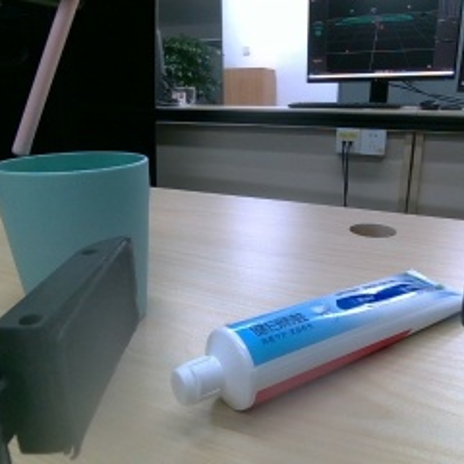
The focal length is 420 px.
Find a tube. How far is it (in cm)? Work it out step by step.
Position in the image: (275, 350)
Opposite edges: (300, 304), (329, 371)
Apparent size = √((329 − 300)² + (371 − 304)²) = 73 px
Actual size ≈ 3.5 cm
Distance = focal length × actual size ÷ apparent size = 420 × 3.5 ÷ 73 = 20.1 cm
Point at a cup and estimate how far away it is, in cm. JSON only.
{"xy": [70, 196], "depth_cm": 21.1}
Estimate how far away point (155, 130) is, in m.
1.73
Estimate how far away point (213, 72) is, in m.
2.31
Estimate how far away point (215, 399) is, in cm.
19.9
